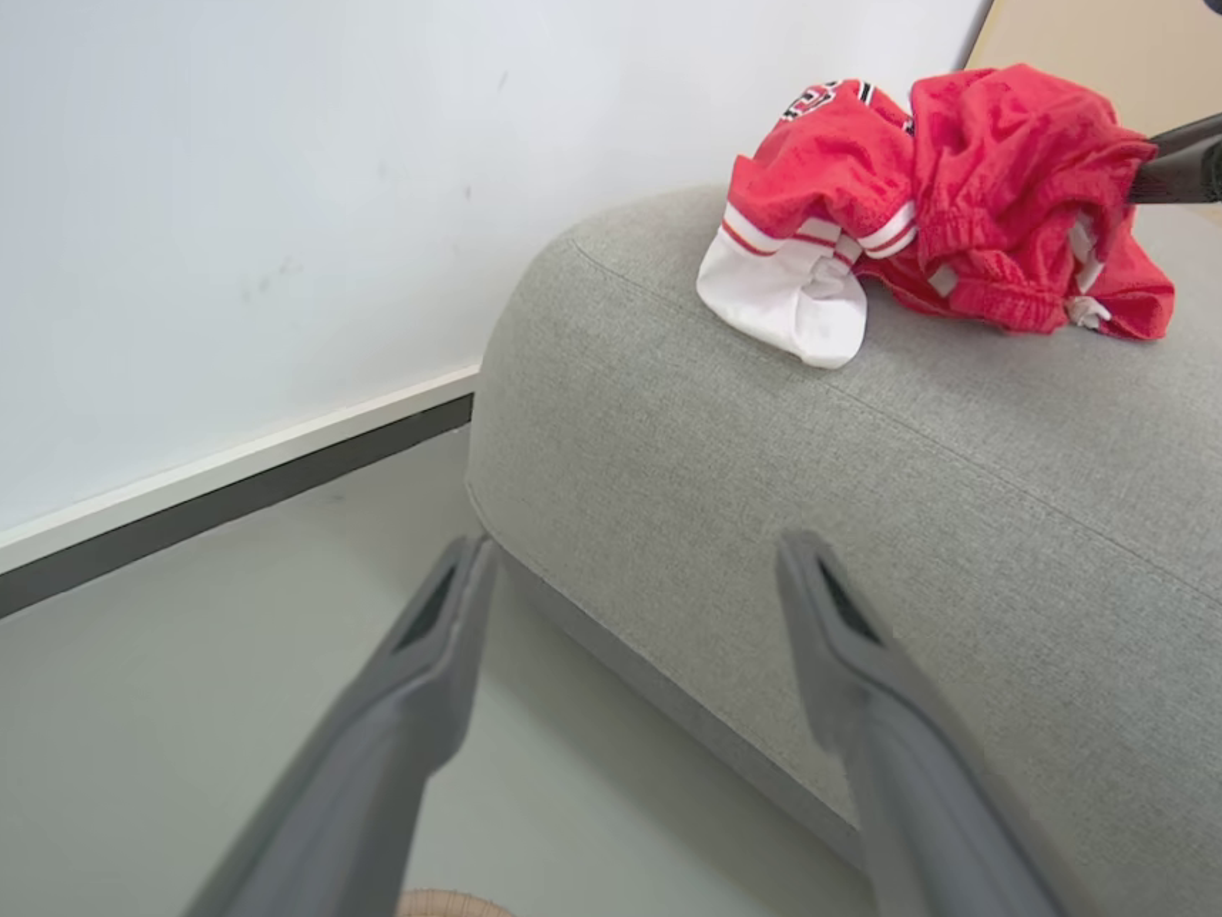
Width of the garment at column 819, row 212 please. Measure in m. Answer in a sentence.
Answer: From the image, the width of the garment at column 819, row 212 is estimated at 0.093 m.
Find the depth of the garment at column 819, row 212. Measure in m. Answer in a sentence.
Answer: As far as I can tell, the garment at column 819, row 212 is 0.342 m from the camera.
